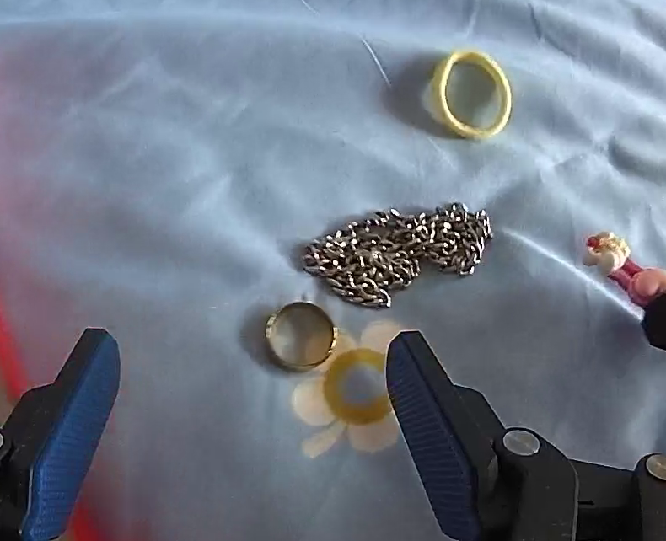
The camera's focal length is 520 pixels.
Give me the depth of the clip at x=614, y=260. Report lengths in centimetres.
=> 16.5 centimetres
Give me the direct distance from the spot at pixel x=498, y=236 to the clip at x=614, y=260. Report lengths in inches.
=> 1.8 inches
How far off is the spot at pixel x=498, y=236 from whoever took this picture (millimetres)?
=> 193 millimetres
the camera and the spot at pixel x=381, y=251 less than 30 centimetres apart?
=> Yes
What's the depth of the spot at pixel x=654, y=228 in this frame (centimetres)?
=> 19.8 centimetres
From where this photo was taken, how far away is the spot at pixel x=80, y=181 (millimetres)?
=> 185 millimetres
